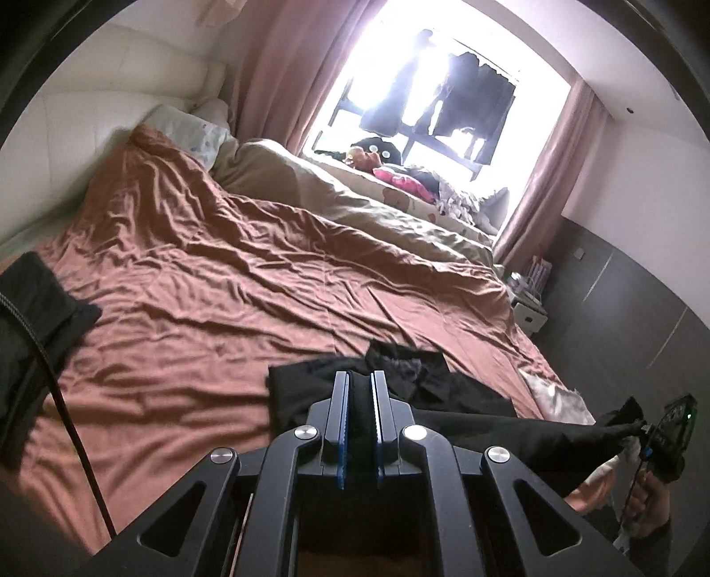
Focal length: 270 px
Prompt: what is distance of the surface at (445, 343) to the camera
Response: From where the picture was taken, the surface at (445, 343) is about 0.70 m away.

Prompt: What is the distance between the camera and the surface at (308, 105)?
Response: The surface at (308, 105) is at a depth of 1.22 m.

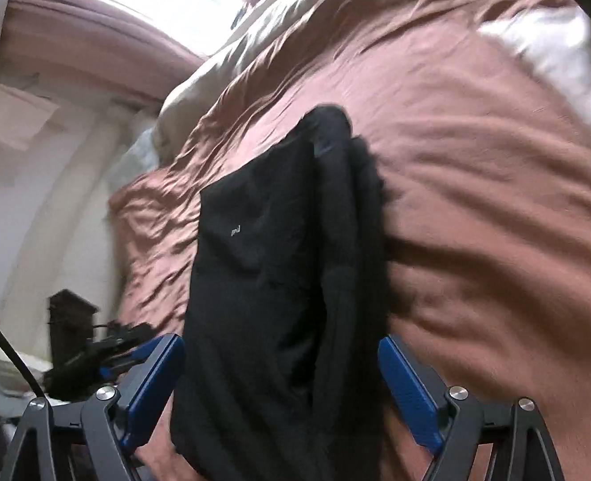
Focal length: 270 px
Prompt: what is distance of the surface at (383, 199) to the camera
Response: From where the picture was taken, the surface at (383, 199) is about 0.21 m away.

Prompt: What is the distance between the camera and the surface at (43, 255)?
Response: The surface at (43, 255) is at a depth of 0.95 m.

